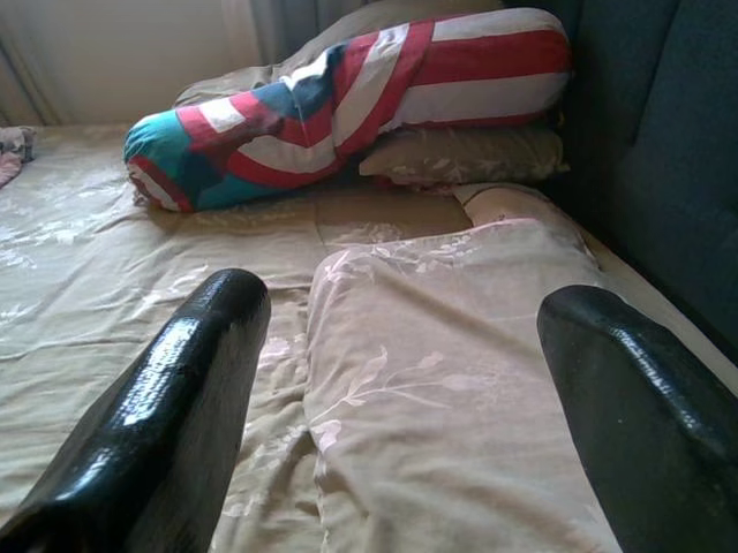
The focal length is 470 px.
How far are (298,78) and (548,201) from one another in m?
0.519

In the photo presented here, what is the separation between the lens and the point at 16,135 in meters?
1.074

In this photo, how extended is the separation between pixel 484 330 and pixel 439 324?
4.9 centimetres

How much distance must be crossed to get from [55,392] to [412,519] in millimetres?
474

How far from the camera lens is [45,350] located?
0.619m

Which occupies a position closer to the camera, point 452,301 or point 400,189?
point 452,301

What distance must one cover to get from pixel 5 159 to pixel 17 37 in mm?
362

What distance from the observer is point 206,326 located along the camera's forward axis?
0.243ft

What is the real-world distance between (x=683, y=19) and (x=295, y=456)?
0.741 meters

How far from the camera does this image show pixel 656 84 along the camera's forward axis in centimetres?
68.6

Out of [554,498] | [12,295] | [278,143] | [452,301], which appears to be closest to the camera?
[554,498]

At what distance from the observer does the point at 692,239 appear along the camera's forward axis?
0.651 meters

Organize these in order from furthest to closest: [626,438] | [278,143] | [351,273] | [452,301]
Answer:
[278,143], [351,273], [452,301], [626,438]

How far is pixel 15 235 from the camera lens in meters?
0.842

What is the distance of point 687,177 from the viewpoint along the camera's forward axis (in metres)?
0.646

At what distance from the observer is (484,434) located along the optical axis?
0.391m

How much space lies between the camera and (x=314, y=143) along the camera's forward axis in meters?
0.871

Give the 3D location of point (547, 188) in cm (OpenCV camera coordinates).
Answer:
(35.9, -18.4, 98.6)

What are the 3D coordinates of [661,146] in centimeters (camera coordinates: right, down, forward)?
(41.8, -19.0, 68.8)

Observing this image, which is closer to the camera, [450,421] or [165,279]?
[450,421]

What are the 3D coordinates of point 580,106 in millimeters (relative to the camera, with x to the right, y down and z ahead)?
(378, -314, 867)

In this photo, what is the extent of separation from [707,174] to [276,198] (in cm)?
71.2

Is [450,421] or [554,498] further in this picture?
[450,421]
